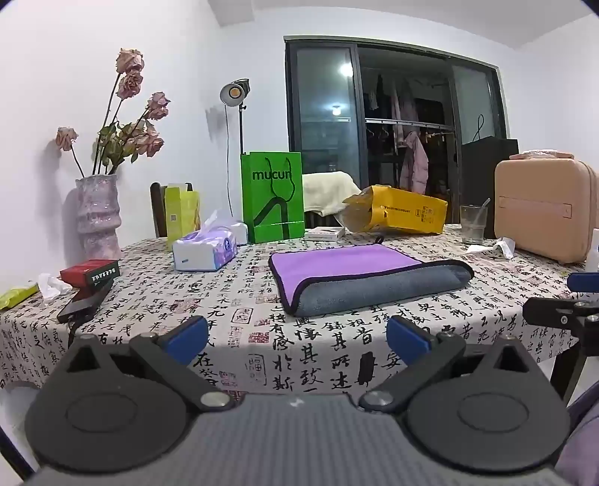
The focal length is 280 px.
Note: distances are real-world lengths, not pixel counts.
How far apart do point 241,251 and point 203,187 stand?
1235mm

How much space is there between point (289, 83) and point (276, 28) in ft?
1.953

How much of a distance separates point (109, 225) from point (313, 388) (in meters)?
0.639

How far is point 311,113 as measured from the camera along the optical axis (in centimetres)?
227.3

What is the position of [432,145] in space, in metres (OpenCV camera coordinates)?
(1.839, -1.421, 3.335)

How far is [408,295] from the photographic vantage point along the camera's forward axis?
358 mm

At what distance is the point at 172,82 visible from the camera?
118.5 cm

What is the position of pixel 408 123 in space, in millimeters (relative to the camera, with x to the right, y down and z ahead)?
(1348, -1538, 2989)

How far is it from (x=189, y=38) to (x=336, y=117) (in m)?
1.428

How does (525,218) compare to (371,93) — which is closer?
(525,218)

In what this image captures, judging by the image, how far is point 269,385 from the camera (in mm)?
279

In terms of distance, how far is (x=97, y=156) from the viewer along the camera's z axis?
1.806 ft

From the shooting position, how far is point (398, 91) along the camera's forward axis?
314.6cm

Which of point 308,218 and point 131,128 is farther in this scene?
point 308,218

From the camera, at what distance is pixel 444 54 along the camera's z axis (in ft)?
6.563

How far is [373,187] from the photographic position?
0.700 metres

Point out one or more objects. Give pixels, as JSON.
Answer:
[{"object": "pink case", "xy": [542, 209]}]

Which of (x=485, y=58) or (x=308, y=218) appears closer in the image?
(x=308, y=218)
